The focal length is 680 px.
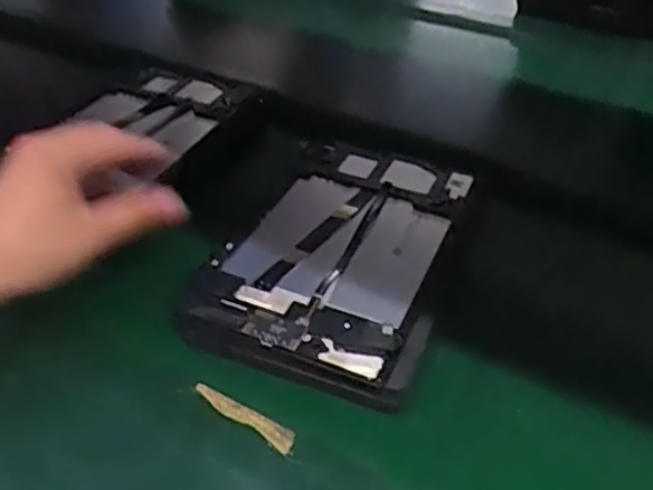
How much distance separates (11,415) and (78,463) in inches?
1.91

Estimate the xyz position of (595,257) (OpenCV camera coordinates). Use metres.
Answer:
(0.429, 0.021, 1.080)

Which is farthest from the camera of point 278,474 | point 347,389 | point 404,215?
point 404,215

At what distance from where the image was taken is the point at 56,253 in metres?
0.391

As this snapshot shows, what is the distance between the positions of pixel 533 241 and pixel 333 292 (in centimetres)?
69.7

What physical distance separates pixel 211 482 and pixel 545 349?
0.870 meters

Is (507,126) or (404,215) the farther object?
(507,126)

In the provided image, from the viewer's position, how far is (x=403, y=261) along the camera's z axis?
47.6cm

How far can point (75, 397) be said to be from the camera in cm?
40.7

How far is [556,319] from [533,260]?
0.110 metres

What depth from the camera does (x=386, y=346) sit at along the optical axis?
16.29 inches

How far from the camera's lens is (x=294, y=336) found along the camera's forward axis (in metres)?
0.421

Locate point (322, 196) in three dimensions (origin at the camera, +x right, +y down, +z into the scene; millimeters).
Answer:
(-3, -39, 549)

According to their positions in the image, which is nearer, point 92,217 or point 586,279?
point 92,217

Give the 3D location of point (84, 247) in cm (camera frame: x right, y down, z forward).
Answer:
(-14.3, 0.2, 39.9)

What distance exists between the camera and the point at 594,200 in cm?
104.9

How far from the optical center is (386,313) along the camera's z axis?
1.433 ft

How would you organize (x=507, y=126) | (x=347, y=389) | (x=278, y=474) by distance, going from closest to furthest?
1. (x=278, y=474)
2. (x=347, y=389)
3. (x=507, y=126)

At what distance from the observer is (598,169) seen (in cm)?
101.9

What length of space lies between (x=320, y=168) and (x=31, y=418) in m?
0.285

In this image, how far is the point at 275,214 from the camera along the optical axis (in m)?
0.524

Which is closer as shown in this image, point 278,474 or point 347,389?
point 278,474
